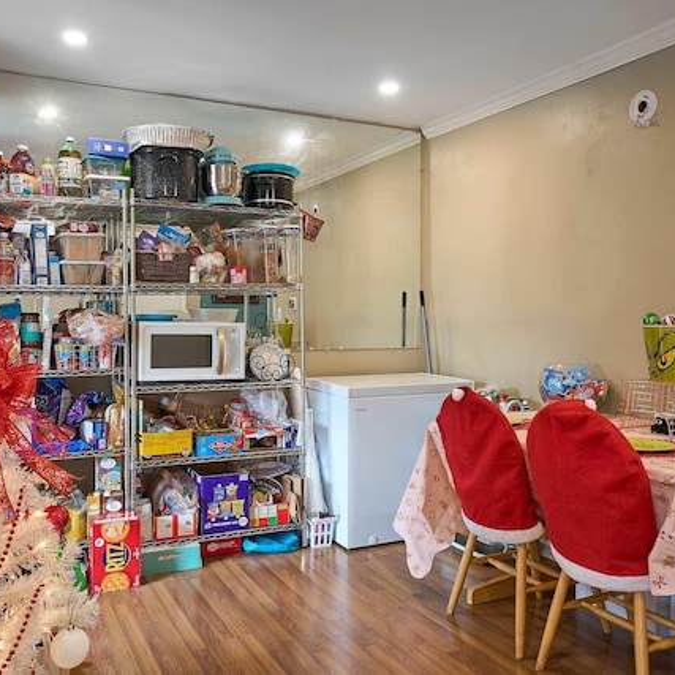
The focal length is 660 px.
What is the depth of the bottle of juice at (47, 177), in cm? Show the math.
Edge pixels: (45, 158), (50, 196)
Physical span ≈ 18.3 cm
Span in the image = √((50 − 45)² + (196 − 158)²) = 38 px
Distance = focal length × physical span ÷ span in the image = 660 × 18.3 ÷ 38 = 317.8 cm
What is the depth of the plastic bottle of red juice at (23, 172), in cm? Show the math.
Edge pixels: (21, 144), (24, 194)
Physical span ≈ 23.5 cm
Span in the image = √((24 − 21)² + (194 − 144)²) = 50 px
Distance = focal length × physical span ÷ span in the image = 660 × 23.5 ÷ 50 = 310.2 cm
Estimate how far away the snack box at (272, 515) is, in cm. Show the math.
Edge pixels: (249, 515), (289, 515)
Physical span ≈ 21.4 cm
Span in the image = 289 − 249 = 40 px
Distance = focal length × physical span ÷ span in the image = 660 × 21.4 ÷ 40 = 353.1 cm
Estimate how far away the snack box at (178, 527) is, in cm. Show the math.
Edge pixels: (153, 528), (197, 522)
Physical span ≈ 22.1 cm
Span in the image = √((197 − 153)² + (528 − 522)²) = 44 px
Distance = focal length × physical span ÷ span in the image = 660 × 22.1 ÷ 44 = 331.5 cm
